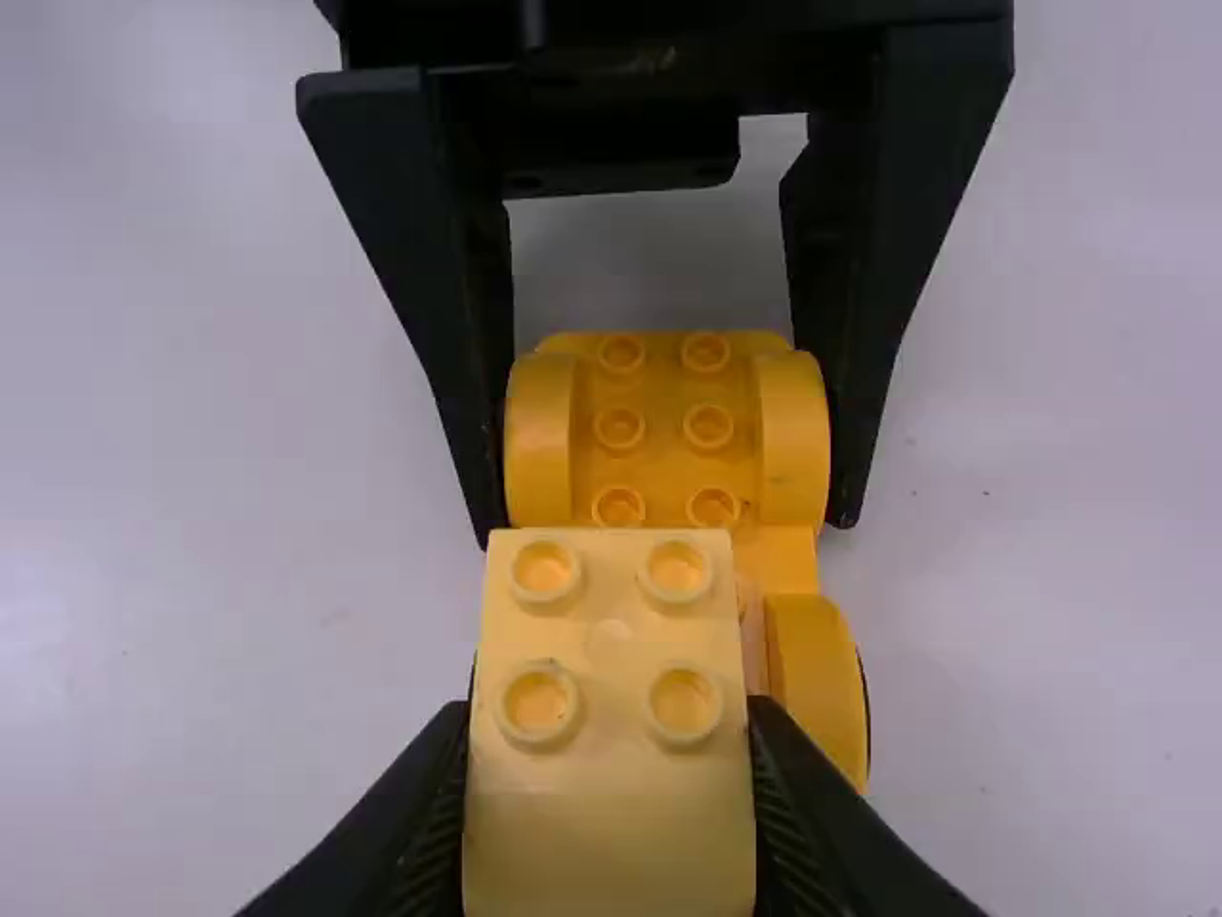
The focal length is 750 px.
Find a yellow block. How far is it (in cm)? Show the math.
Location: (608, 772)
Edge pixels: (472, 723), (745, 723)
Apparent size = 745 - 472 = 273 px
Real size ~ 3.1 cm
Depth = focal length * real size / apparent size = 750 * 3.1 / 273 = 8.5 cm
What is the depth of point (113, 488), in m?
0.163
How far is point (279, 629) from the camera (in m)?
0.146
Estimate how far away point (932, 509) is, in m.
0.150
